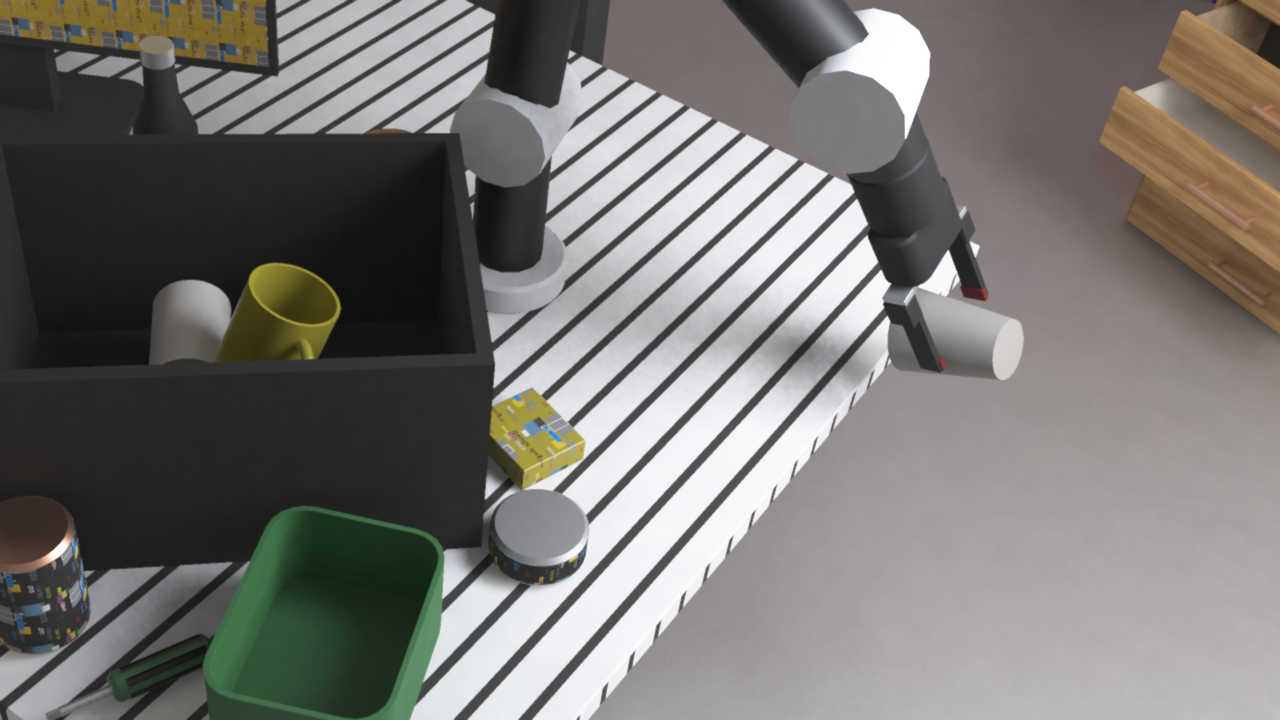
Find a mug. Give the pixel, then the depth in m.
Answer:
[276, 332], 1.253 m

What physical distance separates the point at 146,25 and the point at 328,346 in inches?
16.04

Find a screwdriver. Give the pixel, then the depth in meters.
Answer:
(145, 674), 1.184 meters

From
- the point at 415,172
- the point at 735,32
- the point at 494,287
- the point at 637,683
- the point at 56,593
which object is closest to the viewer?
the point at 56,593

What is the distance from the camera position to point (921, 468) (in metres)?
2.331

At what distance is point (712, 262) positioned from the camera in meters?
1.658

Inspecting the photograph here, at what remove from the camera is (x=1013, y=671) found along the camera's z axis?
6.817 feet

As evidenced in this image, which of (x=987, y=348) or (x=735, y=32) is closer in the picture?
(x=987, y=348)

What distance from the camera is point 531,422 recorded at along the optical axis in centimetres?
142.0

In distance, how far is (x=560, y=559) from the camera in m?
1.301

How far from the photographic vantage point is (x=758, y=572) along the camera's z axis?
2.149 metres

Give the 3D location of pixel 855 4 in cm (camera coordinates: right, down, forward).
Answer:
(45.7, -75.4, 330.0)

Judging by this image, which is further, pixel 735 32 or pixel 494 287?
pixel 735 32

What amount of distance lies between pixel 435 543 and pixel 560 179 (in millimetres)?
615

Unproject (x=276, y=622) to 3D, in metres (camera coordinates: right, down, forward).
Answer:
(-0.294, 0.212, 1.258)

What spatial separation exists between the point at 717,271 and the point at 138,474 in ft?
2.202

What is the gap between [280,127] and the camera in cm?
173.9

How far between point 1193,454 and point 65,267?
173.0 centimetres

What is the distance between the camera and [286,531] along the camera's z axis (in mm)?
1245
